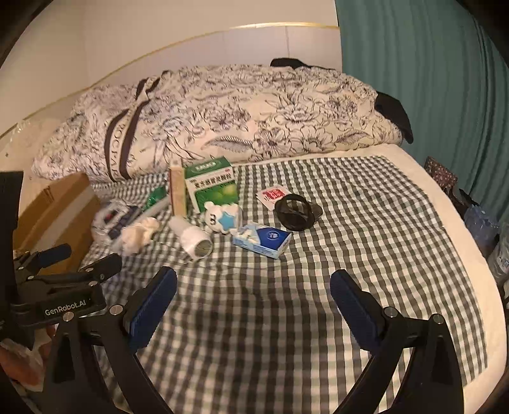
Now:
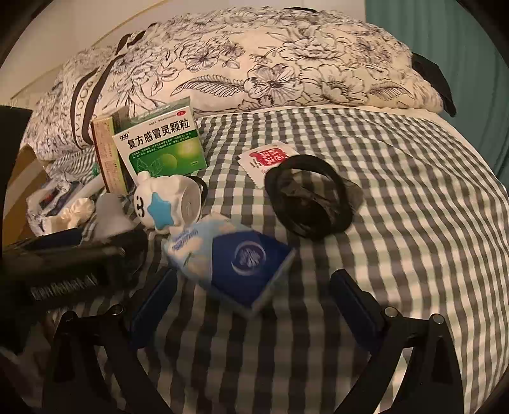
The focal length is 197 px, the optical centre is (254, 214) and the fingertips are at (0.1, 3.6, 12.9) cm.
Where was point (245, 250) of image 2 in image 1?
[271, 233]
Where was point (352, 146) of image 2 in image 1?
[320, 184]
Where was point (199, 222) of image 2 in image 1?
[247, 225]
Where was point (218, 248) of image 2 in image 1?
[259, 233]
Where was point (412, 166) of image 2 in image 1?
[355, 191]
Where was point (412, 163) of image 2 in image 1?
[355, 190]
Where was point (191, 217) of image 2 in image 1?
[239, 224]
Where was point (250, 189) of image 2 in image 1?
[266, 211]
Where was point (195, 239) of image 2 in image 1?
[249, 230]
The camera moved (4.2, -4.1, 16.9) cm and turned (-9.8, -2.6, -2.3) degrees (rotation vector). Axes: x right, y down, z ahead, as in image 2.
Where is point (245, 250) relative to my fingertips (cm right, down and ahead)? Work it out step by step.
In image 1: (271, 233)
Lens distortion: small
Corrected for the turn = (271, 233) rotated by (9.8, 2.6, 2.3) degrees = (280, 200)
Shift in y = 200 - 250 = -50 px
Pixels from centre = 200 - 214 = -14 px
Depth = (focal length × move down - pixels from centre × move ahead) / shift = (197 × (-4.1) - (-14) × 16.9) / (-50) = (-807.7 - (-236.6)) / (-50) = -571.1 / (-50) = 11.4 cm
Right of the camera = (x - centre x) × depth / focal length = (245 - 254) × 11.4 / 197 = -0.5 cm
Down from the camera = (y - centre y) × depth / focal length = (250 - 214) × 11.4 / 197 = 2.1 cm
From the fingertips = (right, down, depth) - fingertips = (-0.5, 2.1, 11.4) - (0.1, 3.6, 12.9) = (-0.6, -1.5, -1.5) cm
Would the fingertips close on that exact spot? no
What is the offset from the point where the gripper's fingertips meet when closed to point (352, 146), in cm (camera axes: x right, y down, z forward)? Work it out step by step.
In image 1: (320, 184)
Lens distortion: too large to triangulate
Estimated depth ≈ 20.1 cm
Right of the camera ≈ 11.6 cm
Down from the camera ≈ -8.0 cm
From the fingertips = (right, down, depth) - fingertips = (11.6, -8.0, 20.1) - (0.1, 3.6, 12.9) = (11.5, -11.6, 7.2) cm
Would the fingertips close on that exact spot? no
